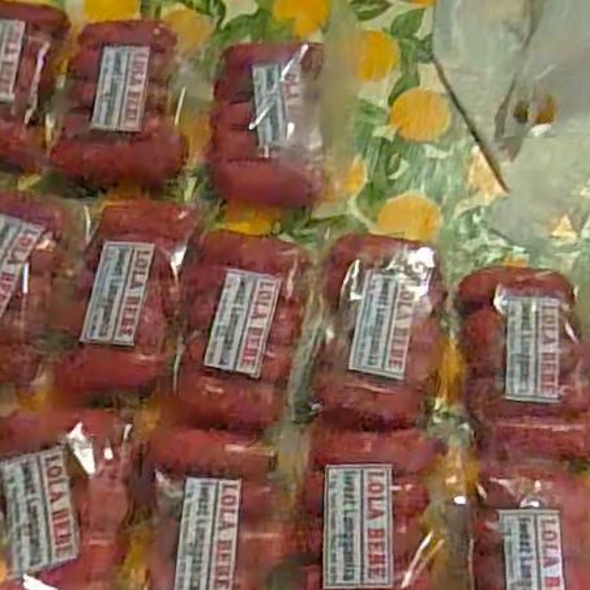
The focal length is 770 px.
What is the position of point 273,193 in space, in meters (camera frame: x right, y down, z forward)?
(-0.015, -0.072, 0.562)

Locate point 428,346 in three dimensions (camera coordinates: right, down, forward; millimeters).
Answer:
(89, 34, 502)

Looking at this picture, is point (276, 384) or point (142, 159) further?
point (142, 159)

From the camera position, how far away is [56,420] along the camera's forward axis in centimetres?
49.5

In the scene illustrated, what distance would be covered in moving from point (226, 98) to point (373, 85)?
0.383 ft

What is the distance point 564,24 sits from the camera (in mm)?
559

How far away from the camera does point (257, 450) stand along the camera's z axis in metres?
0.48

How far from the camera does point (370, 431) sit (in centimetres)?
47.8

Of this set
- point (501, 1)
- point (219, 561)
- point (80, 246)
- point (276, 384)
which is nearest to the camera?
point (219, 561)

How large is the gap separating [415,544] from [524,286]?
187 mm

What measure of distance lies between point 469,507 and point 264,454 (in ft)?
0.43

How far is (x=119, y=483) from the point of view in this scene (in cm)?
47.7

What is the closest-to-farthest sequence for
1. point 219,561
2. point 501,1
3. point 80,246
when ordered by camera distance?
point 219,561 → point 80,246 → point 501,1

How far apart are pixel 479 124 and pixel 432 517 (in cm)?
29.9

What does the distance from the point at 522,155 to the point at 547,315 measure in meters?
0.14

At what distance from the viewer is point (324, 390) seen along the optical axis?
48.6cm

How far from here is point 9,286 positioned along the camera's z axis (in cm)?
51.7

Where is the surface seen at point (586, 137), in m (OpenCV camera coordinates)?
(0.221, -0.119, 0.574)

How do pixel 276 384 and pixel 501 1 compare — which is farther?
pixel 501 1

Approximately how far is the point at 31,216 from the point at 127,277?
0.294ft

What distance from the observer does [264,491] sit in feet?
1.54

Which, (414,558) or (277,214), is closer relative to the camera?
(414,558)

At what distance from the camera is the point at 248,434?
48.4cm
